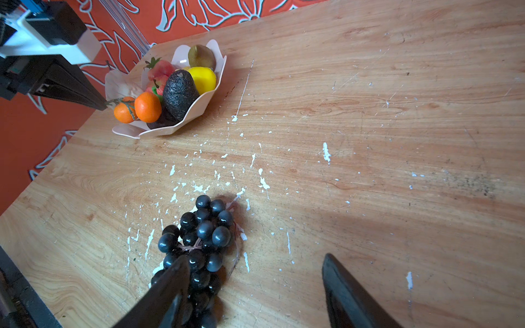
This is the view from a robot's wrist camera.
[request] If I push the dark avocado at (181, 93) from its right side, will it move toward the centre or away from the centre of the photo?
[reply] away from the centre
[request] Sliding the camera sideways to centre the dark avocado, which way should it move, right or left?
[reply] left
